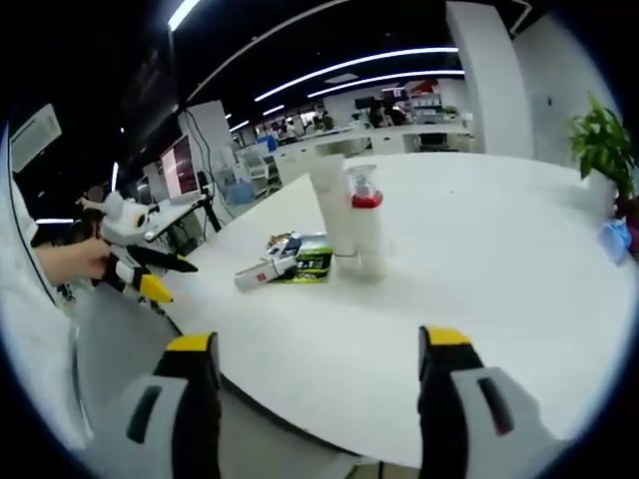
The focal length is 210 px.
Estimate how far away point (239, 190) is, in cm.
354.5
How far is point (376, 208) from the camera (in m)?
0.251
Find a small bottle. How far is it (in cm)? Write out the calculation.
Location: (366, 200)
Endpoints: (353, 224), (382, 220)
Span in the image = √((382 − 353)² + (224 − 220)²) = 29 px
Physical span ≈ 3.8 cm
Depth = focal length × physical span ÷ span in the image = 210 × 3.8 ÷ 29 = 27.5 cm
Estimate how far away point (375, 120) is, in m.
3.091
